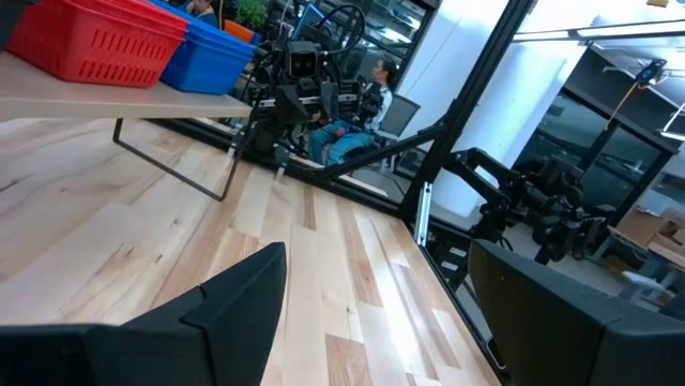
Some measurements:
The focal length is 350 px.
How far sideways must you move the gripper to be aligned with the blue basket at x=210, y=58? I need it in millimeters. Answer: 170 mm to the left
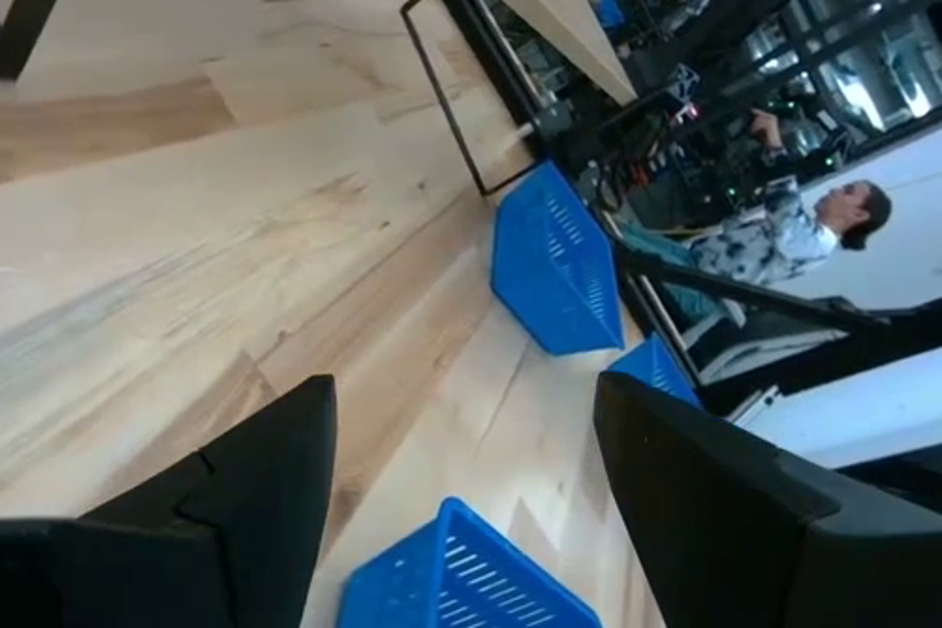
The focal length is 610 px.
How far sideways must you move the gripper to be aligned with the blue basket at x=514, y=596? I need it in millimeters. Answer: 34 mm to the right
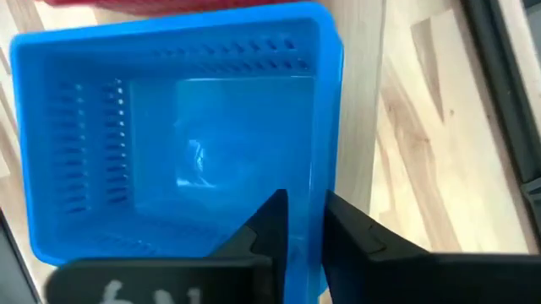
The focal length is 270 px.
How far sideways must you move the gripper to be aligned with the blue basket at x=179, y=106? I need it in millimeters. Answer: 81 mm to the left
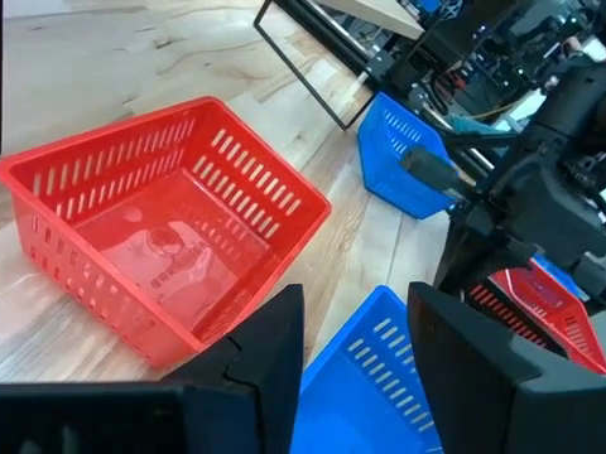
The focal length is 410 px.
How far sideways must you move the gripper to be aligned with the blue basket at x=362, y=409? I need it in millimeters. Answer: 19 mm to the right
